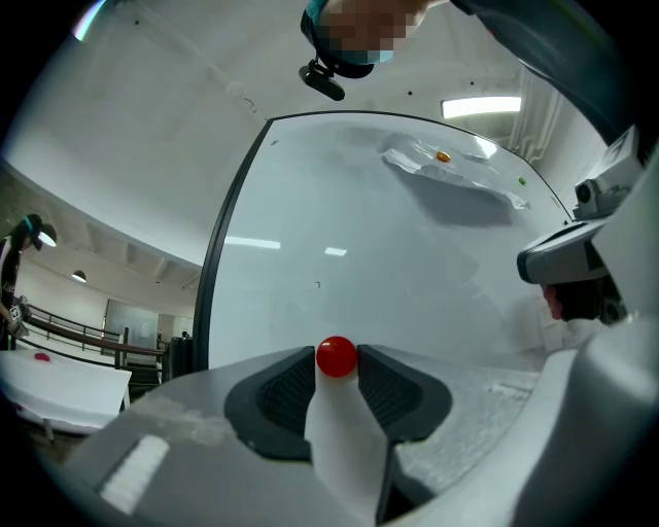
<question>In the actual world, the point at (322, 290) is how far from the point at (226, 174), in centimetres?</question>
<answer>That's roughly 285.7 cm.</answer>
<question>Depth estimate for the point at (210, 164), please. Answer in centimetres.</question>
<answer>Its depth is about 169.6 cm.</answer>
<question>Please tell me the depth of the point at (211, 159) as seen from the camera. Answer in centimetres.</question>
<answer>164.0 cm from the camera.</answer>
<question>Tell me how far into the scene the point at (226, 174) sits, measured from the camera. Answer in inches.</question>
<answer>It's roughly 76.4 in from the lens.</answer>
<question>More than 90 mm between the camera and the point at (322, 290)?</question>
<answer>yes</answer>
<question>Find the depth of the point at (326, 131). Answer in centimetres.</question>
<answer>I'd estimate 27.6 cm.</answer>
